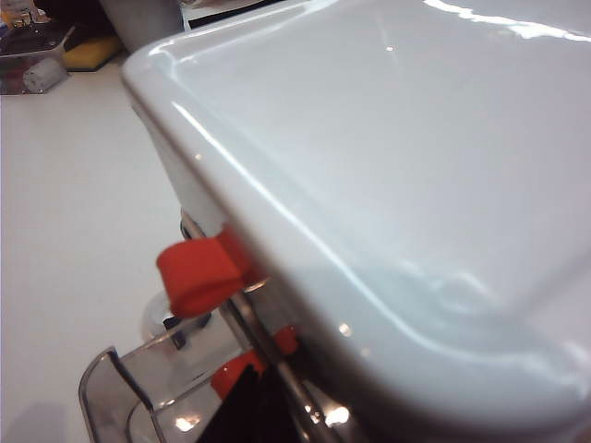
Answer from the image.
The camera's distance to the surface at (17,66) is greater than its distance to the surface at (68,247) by 33 centimeters.
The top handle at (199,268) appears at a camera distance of 9 centimeters.
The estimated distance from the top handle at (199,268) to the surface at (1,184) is 59 centimeters.
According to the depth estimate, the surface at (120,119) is 64 centimeters from the camera.
